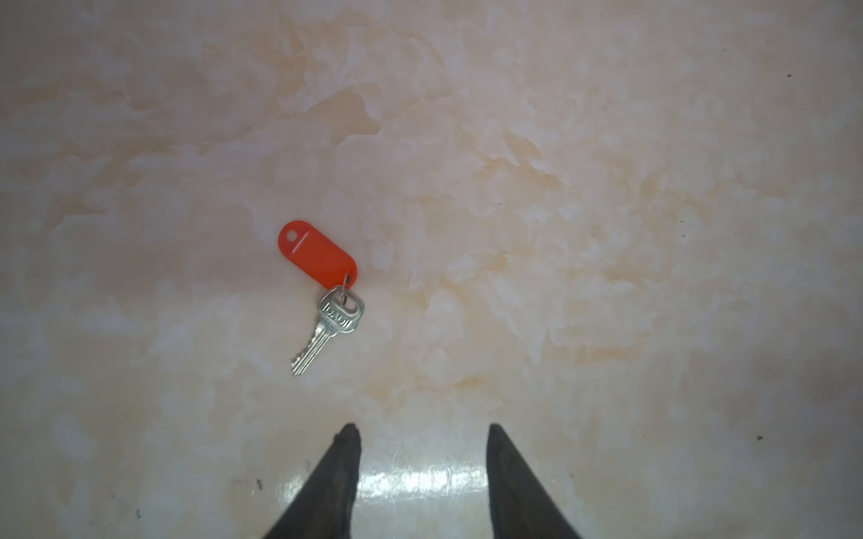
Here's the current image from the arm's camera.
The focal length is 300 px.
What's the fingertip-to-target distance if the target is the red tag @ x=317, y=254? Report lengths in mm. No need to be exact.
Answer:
112 mm
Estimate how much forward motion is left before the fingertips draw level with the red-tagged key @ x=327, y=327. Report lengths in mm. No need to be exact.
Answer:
82 mm
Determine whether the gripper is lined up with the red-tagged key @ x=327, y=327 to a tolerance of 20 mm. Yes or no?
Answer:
no
